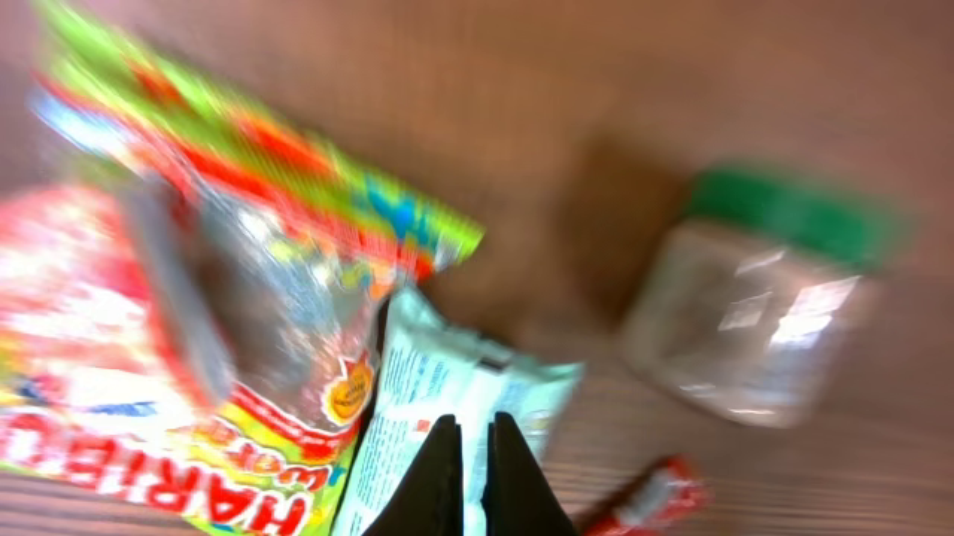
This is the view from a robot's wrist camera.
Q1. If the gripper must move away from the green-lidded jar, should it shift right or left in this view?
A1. Left.

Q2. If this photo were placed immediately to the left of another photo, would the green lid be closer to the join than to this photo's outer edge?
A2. Yes.

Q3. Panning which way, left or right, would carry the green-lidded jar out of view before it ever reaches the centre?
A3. Left.

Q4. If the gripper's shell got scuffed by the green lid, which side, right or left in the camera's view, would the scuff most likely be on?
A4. Right.

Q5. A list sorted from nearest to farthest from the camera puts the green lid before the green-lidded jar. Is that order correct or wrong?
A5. Wrong.

